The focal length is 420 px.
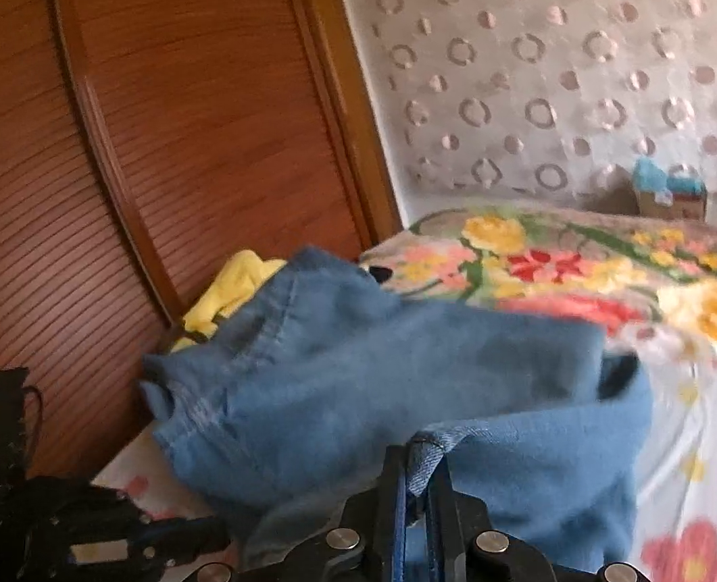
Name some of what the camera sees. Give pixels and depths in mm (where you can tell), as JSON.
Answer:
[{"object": "floral quilt", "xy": [659, 280], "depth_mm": 806}, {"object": "pants", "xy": [355, 375], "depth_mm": 314}, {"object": "wooden slatted wardrobe", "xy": [51, 172]}]

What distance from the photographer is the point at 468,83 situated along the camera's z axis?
5.894 feet

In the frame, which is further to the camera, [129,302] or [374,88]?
[374,88]

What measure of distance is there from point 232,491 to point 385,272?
67.9 cm

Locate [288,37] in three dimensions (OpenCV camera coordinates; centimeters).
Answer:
(-22.5, -75.2, 105.4)

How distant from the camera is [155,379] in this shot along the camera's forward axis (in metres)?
0.407

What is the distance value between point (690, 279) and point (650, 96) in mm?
1074

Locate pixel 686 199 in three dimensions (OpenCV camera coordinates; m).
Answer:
(1.275, -0.425, 1.256)

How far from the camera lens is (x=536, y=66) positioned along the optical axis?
1555 mm

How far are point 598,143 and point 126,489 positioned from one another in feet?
6.551

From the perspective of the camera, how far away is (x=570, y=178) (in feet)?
5.717

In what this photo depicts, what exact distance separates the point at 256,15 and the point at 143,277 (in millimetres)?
758

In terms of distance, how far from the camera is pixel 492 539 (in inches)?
2.76

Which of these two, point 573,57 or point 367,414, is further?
point 573,57

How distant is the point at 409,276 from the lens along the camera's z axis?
1067 mm

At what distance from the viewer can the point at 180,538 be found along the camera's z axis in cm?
18.2

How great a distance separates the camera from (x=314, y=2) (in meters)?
1.095

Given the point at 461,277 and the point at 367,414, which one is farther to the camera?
the point at 461,277
